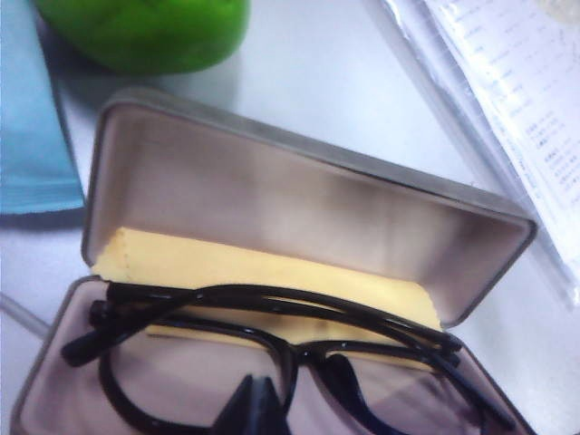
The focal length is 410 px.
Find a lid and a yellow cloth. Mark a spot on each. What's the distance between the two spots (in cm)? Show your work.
Lid: at (184, 168), depth ≈ 13.1 cm
Yellow cloth: at (140, 257), depth ≈ 14.0 cm
Difference in the image plane ≈ 3.4 cm
Depth difference = 14.0 − 13.1 = 0.9 cm
Total distance = √(difference in the image plane² + depth difference²) = √(3.4² + 0.9²) = 3.5 cm
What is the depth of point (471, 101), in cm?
23.1
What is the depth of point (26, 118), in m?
0.119
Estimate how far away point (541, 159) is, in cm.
23.6
